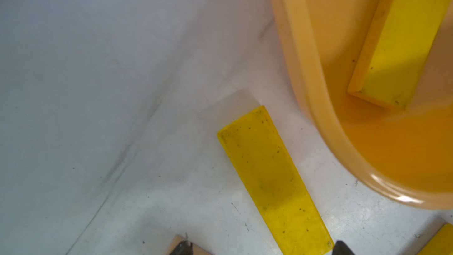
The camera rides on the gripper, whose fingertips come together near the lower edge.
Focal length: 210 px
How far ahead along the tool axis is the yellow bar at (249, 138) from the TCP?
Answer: Approx. 3.7 centimetres.
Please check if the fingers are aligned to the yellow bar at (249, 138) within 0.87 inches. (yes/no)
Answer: No.
